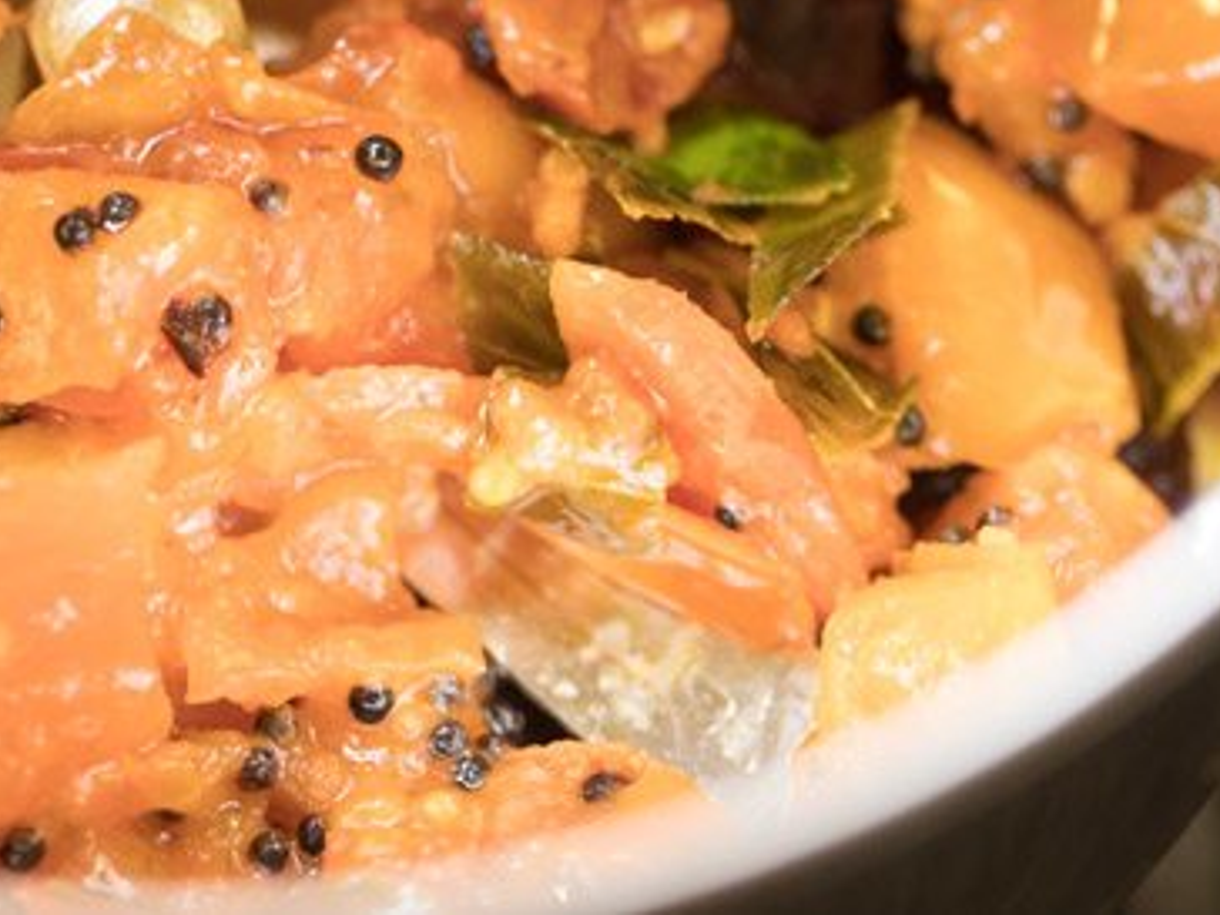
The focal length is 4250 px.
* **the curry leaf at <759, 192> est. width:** 1 centimetre
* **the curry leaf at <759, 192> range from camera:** 21 centimetres
